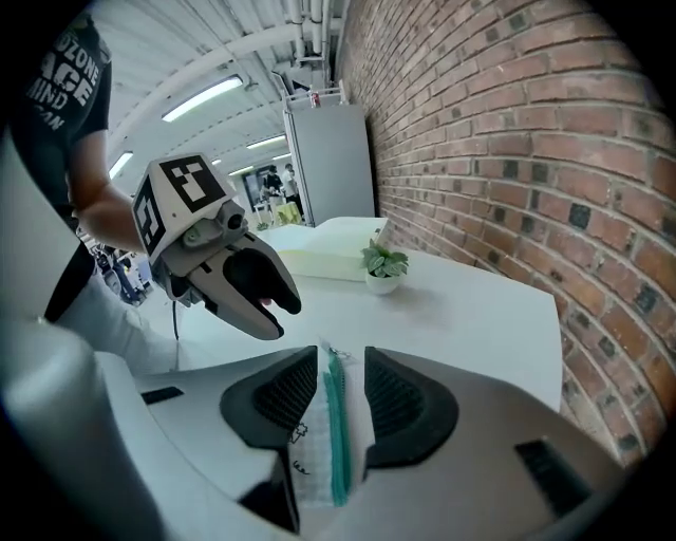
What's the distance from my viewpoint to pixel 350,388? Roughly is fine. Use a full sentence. Looking through the camera, pixel 350,388 is about 0.16 m away.
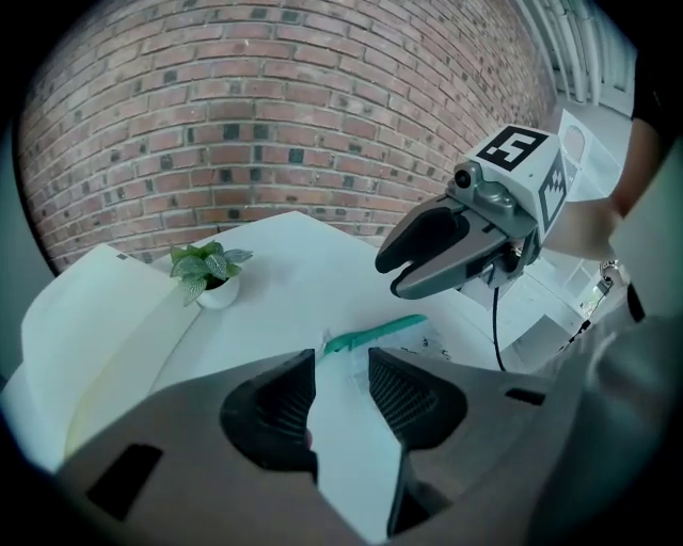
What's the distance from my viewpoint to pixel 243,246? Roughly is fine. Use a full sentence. Looking through the camera, pixel 243,246 is about 0.30 m away.
